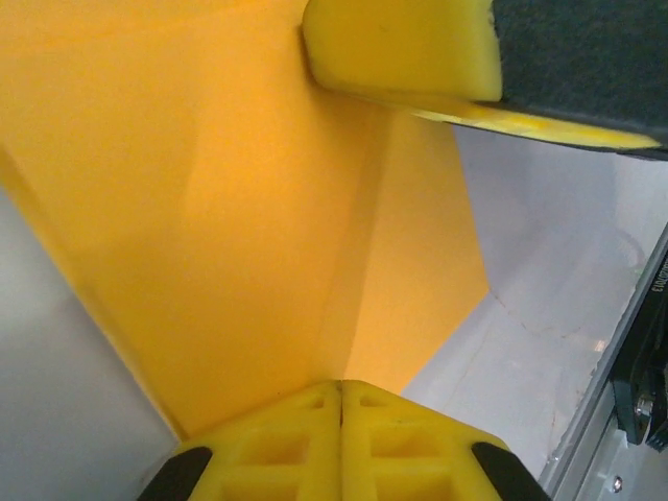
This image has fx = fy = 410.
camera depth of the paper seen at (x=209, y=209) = 0.072 m
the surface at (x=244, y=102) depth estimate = 0.074 m
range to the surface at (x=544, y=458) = 0.184 m
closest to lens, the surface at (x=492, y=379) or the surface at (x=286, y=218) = The surface at (x=286, y=218)
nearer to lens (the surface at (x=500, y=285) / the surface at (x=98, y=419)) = The surface at (x=98, y=419)
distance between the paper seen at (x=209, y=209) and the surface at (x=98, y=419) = 0.038 m
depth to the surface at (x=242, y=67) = 0.073 m
